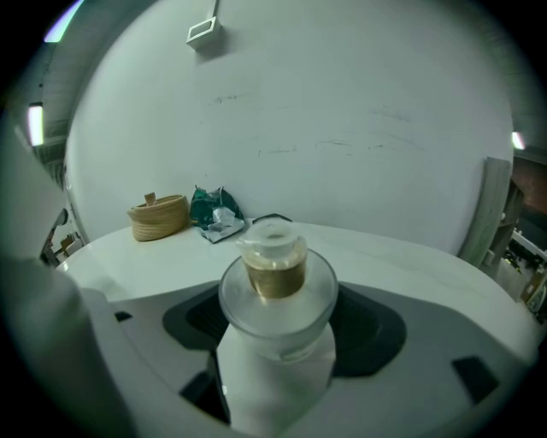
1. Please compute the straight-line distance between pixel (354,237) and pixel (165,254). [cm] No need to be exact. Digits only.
38
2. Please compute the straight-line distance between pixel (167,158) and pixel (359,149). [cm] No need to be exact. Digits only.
54
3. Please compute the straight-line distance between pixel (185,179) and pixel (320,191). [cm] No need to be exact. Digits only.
38
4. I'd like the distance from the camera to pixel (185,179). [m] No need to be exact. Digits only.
0.33
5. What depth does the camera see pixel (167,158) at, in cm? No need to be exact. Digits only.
31
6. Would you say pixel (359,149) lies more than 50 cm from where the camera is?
no
